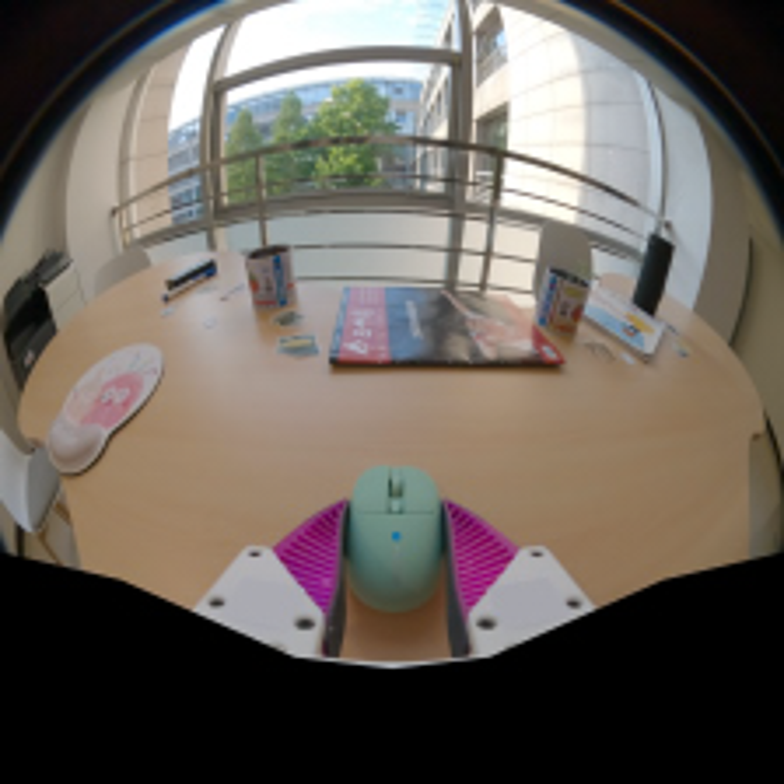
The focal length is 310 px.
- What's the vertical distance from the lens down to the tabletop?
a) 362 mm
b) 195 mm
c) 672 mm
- b
